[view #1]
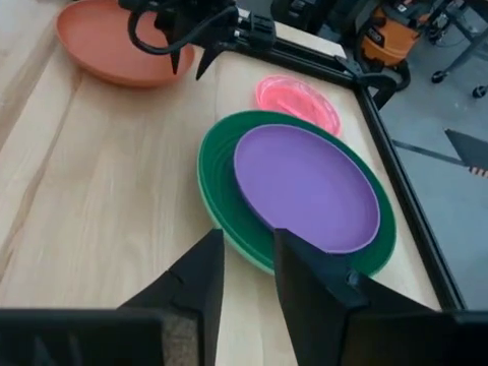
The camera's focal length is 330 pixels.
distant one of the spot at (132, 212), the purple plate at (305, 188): The purple plate at (305, 188)
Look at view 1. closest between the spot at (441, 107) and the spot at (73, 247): The spot at (73, 247)
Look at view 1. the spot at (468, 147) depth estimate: 266 centimeters
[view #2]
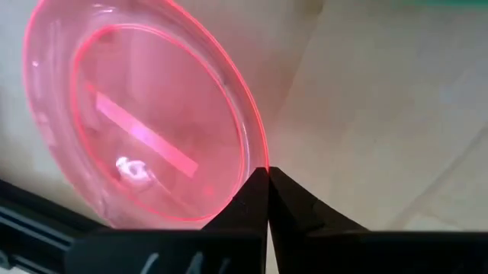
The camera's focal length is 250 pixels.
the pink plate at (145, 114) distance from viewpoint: 14 centimeters
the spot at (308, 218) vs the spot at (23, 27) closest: The spot at (308, 218)
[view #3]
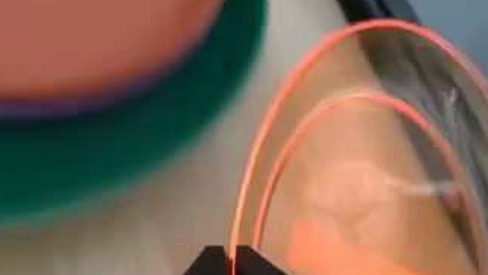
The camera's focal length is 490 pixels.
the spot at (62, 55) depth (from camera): 18 centimeters
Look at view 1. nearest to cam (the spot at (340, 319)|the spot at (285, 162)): The spot at (340, 319)
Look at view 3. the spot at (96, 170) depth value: 17 centimeters
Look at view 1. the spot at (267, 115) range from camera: 46 centimeters
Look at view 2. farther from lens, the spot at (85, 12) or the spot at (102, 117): The spot at (102, 117)
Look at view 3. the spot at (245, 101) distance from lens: 27 centimeters
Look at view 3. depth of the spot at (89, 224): 21 centimeters
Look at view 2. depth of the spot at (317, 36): 11 centimeters
